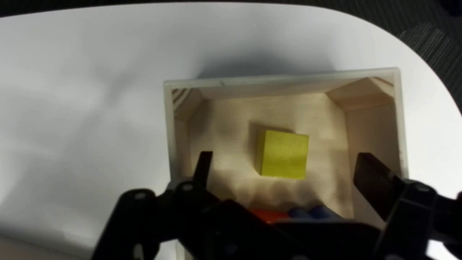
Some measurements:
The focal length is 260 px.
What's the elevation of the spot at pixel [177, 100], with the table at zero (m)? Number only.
0.062
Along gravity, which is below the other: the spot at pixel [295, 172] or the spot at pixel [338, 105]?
spot at pixel [338, 105]
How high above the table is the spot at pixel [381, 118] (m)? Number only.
0.048
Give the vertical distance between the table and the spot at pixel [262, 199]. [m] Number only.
0.000
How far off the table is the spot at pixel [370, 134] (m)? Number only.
0.035
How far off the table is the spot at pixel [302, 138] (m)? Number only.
0.031
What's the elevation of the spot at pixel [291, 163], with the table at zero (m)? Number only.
0.032
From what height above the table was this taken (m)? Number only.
0.204
